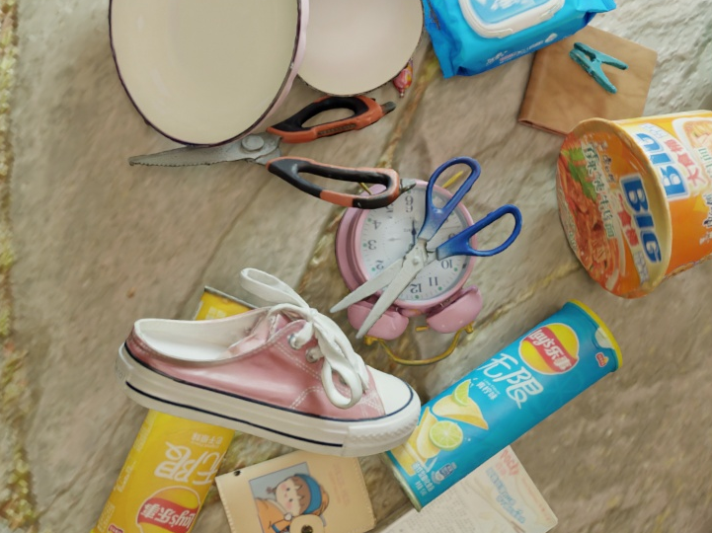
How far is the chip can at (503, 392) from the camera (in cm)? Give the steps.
Edges: (395, 475), (606, 326)
Real size parallel to the image plane ≈ 21.4 cm
Apparent size = √((606 - 395)² + (475 - 326)²) = 258 px
Focal length ≈ 910 px
Depth = focal length · real size / apparent size = 910 · 21.4 / 258 = 75.5 cm
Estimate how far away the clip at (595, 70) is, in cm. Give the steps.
Edges: (573, 44), (627, 69)
Real size parallel to the image plane ≈ 5.1 cm
Apparent size = √((627 - 573)² + (69 - 44)²) = 60 px
Depth = focal length · real size / apparent size = 910 · 5.1 / 60 = 77.3 cm
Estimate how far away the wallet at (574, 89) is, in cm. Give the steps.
Edges: (531, 68), (646, 100)
Real size parallel to the image plane ≈ 10.5 cm
Apparent size = √((646 - 531)² + (100 - 68)²) = 119 px
Depth = focal length · real size / apparent size = 910 · 10.5 / 119 = 80.3 cm
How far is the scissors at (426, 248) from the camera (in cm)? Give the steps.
Edges: (336, 234), (519, 234)
Real size parallel to the image plane ≈ 14.4 cm
Apparent size = 519 - 336 = 183 px
Depth = focal length · real size / apparent size = 910 · 14.4 / 183 = 71.6 cm
